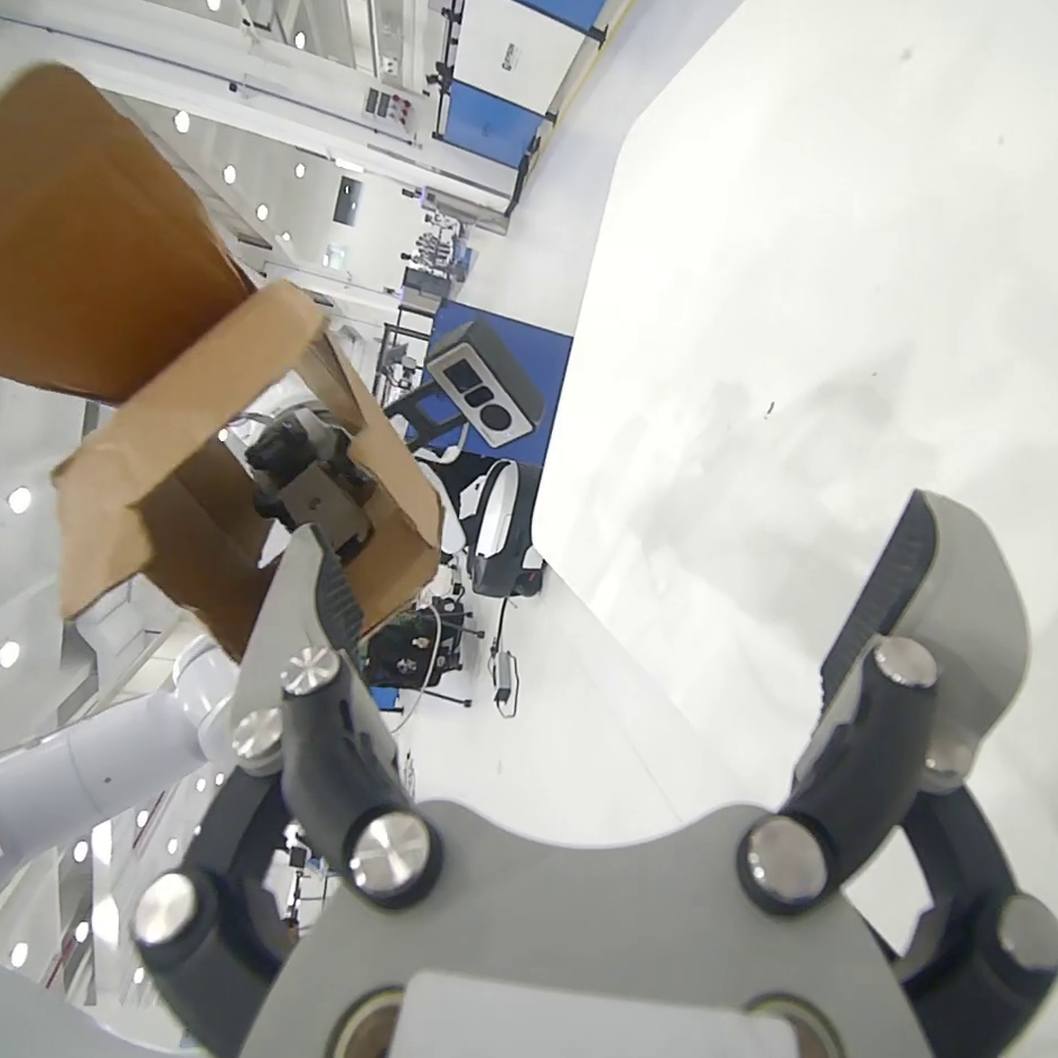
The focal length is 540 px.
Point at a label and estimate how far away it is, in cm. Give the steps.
Pixel: (469, 1046)
Edge pixels: (393, 1040), (794, 1040)
Apparent span = 794 - 393 = 401 px
Physical span ≈ 3.4 cm
Distance = focal length * physical span / apparent span = 540 * 3.4 / 401 = 4.6 cm
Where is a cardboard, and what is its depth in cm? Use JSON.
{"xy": [46, 253], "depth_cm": 12.6}
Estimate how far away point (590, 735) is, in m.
2.129
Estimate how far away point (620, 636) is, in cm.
45.6
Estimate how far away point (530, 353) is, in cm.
150.9
